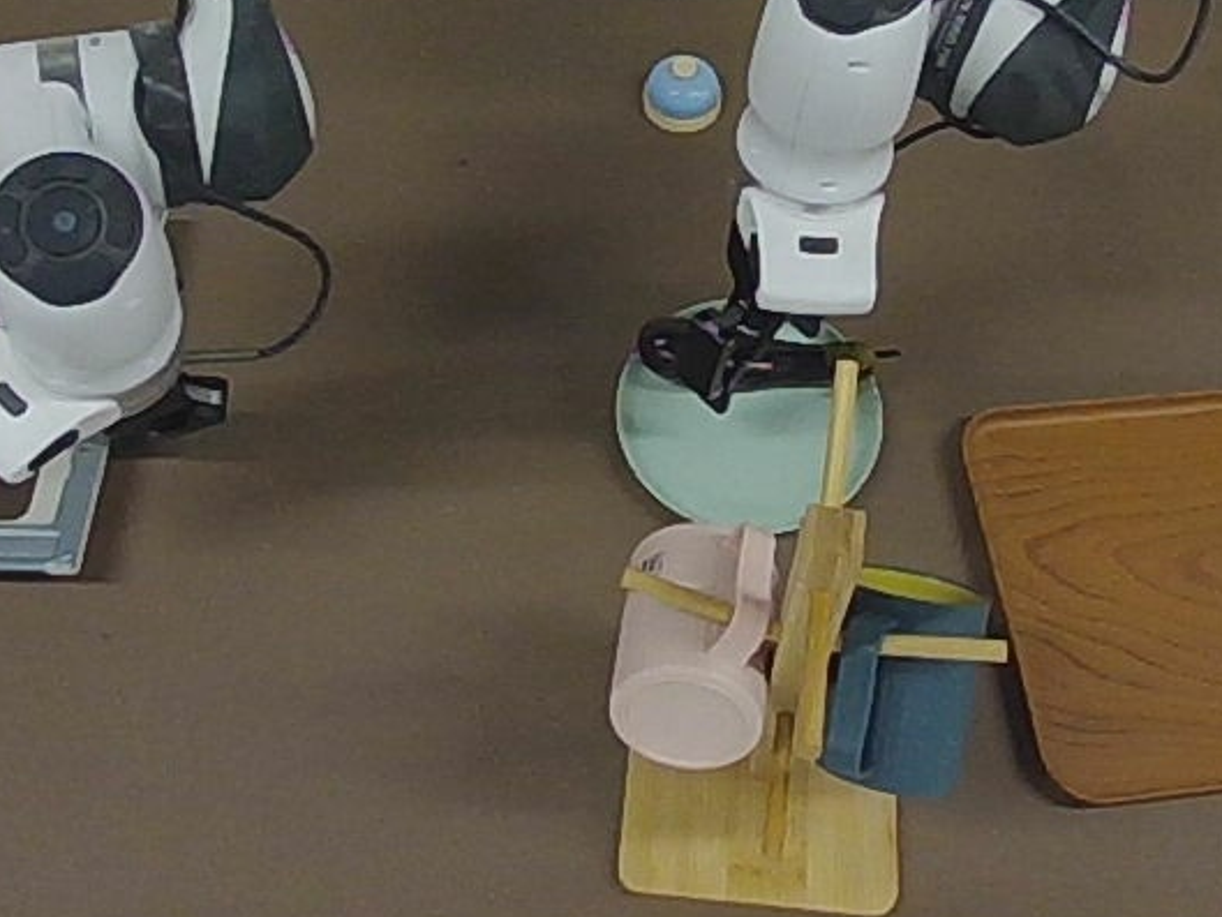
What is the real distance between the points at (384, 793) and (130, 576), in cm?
22.4
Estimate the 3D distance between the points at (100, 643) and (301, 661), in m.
0.13
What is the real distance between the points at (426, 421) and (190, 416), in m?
0.17
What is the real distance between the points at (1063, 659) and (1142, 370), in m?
0.23
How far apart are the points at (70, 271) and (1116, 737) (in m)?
0.66
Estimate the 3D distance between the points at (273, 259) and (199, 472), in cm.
18.0
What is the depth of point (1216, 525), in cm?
94.7
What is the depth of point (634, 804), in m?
0.84
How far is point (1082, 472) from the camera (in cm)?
96.8
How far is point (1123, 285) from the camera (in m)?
1.07
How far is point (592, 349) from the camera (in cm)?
102.7
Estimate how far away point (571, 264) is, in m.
1.07
